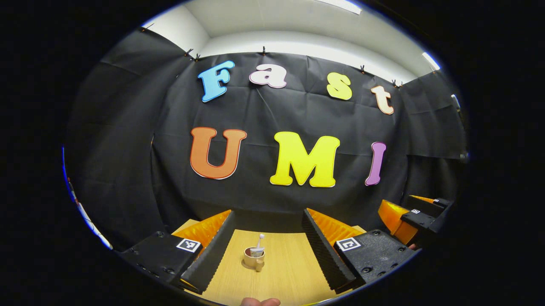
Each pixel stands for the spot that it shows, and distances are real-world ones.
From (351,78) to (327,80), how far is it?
0.745ft

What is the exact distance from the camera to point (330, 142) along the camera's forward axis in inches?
26.85

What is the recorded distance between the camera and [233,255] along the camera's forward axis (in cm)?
44.0

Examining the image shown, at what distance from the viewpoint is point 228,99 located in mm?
719

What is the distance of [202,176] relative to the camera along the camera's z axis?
660mm

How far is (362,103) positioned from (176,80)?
4.198 ft

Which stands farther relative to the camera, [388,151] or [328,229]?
[388,151]

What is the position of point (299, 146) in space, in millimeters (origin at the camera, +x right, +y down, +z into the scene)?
(142, -56, 690)

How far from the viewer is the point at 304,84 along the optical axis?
0.72m

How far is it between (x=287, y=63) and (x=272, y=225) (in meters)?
1.18

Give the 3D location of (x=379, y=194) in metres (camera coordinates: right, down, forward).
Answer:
(0.733, 0.298, 0.691)

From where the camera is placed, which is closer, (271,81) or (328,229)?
(328,229)

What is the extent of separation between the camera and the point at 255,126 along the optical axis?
2.343 feet

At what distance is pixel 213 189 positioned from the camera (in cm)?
66.2

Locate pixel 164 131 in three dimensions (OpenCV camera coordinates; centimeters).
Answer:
(-63.5, -16.4, 61.1)

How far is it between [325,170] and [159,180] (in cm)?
96.3

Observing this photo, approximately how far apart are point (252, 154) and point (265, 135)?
0.433ft

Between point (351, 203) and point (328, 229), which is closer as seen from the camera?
point (328, 229)

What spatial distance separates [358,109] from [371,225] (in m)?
0.96

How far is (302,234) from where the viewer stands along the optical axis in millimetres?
691

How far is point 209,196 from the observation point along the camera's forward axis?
2.152 feet
